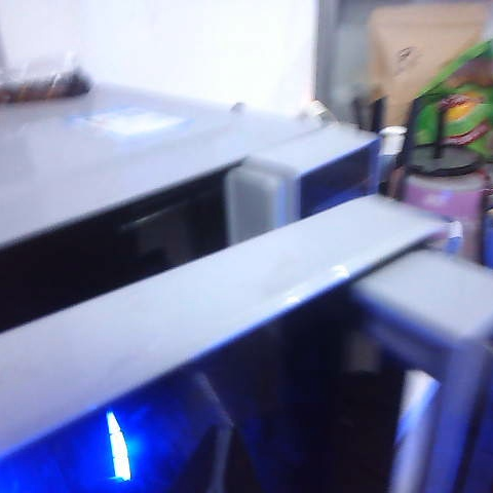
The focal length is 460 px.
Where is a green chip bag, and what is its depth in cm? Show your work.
Location: (485, 120)
Edge pixels: (444, 69), (490, 162)
Apparent size = √((490 - 444)² + (162 - 69)²) = 104 px
True size ≈ 18.3 cm
Distance from the camera = focal length × true size / apparent size = 460 × 18.3 / 104 = 80.9 cm
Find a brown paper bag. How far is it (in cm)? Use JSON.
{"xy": [415, 38], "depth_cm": 86.7}
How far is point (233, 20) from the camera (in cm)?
71.7
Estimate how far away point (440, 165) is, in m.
0.723
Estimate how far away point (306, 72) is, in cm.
91.1
